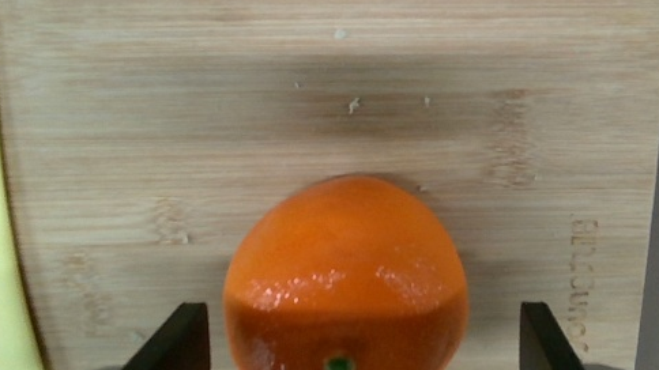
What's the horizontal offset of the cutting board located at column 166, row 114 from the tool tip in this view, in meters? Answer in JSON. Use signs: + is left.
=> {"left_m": 0.070}
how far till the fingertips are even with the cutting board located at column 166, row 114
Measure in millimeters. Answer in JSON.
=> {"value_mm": 22}
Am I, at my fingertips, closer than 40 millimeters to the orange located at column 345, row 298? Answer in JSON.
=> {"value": true}
